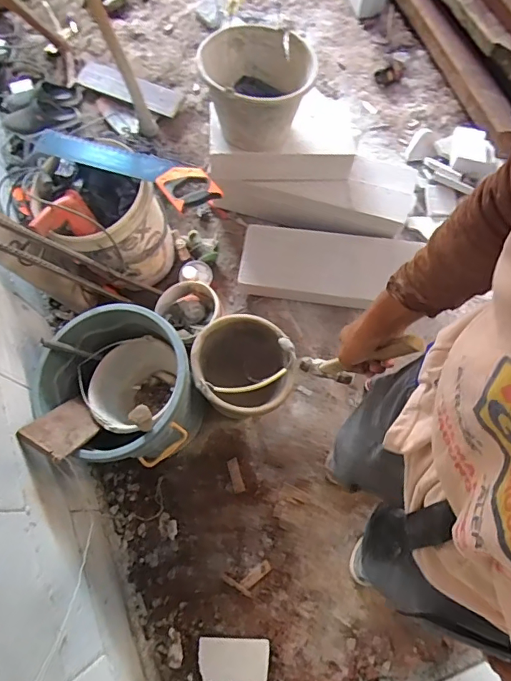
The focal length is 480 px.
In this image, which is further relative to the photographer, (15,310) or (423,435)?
(15,310)

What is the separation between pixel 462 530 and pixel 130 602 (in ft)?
3.923

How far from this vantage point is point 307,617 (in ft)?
4.127

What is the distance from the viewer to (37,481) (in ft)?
3.329

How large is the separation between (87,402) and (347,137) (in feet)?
3.548

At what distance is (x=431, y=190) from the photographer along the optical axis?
5.501 feet

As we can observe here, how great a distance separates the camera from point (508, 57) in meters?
1.727

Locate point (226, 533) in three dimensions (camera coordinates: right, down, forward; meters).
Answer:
(-0.081, 0.538, 1.349)

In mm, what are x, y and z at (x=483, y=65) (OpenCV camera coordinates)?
(845, -1019, 1794)

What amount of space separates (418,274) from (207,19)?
6.051 ft

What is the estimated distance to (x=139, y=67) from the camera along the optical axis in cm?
180.0

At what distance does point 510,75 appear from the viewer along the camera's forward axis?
1.747m

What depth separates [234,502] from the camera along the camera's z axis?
4.495 feet

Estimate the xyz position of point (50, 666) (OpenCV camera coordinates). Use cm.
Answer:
(-34.3, 54.7, 81.1)

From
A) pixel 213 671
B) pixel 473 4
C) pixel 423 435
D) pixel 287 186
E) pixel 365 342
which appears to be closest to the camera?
pixel 423 435

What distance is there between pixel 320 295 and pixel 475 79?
3.500 feet

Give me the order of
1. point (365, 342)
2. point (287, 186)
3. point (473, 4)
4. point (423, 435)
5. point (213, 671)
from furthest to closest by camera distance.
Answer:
point (473, 4)
point (287, 186)
point (213, 671)
point (365, 342)
point (423, 435)

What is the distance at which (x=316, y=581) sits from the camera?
4.164 feet

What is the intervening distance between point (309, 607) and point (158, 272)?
1040 mm

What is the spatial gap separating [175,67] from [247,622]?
188.0cm

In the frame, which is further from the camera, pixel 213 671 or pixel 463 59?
pixel 463 59

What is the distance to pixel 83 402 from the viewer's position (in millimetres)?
1197

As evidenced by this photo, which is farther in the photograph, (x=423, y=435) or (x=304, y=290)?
(x=304, y=290)
